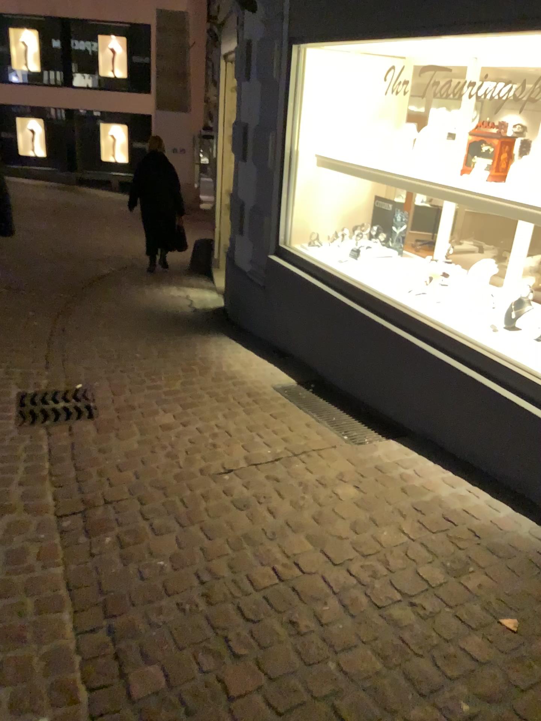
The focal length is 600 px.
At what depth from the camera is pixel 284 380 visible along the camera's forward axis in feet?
12.0

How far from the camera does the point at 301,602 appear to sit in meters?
1.78

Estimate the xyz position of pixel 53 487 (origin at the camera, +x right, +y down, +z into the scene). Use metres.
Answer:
(-0.86, 0.54, 2.42)

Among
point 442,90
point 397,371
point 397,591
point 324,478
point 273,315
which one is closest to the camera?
point 397,591

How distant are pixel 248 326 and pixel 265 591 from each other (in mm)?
2974

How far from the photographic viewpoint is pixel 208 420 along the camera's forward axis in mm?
3053

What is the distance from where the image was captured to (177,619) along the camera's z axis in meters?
1.73

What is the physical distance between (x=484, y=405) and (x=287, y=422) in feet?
3.19

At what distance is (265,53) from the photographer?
400cm

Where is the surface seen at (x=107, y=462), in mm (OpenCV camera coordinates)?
(-704, 474, 2619)

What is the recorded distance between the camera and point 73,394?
3.32 meters

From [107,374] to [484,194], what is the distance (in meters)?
2.32

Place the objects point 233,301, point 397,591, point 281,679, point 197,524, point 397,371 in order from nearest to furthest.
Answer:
point 281,679 < point 397,591 < point 197,524 < point 397,371 < point 233,301

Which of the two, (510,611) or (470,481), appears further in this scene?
(470,481)

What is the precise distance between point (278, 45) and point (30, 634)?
347cm

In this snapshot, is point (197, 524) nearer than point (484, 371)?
Yes

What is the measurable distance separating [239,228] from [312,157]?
93 cm

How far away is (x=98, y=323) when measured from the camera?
15.1ft

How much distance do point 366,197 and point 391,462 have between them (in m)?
2.37

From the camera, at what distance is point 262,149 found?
421cm

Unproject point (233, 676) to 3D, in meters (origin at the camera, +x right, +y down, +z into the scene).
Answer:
(-0.09, 0.82, 1.54)

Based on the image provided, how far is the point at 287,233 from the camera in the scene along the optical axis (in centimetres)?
418

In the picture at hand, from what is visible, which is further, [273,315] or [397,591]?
[273,315]
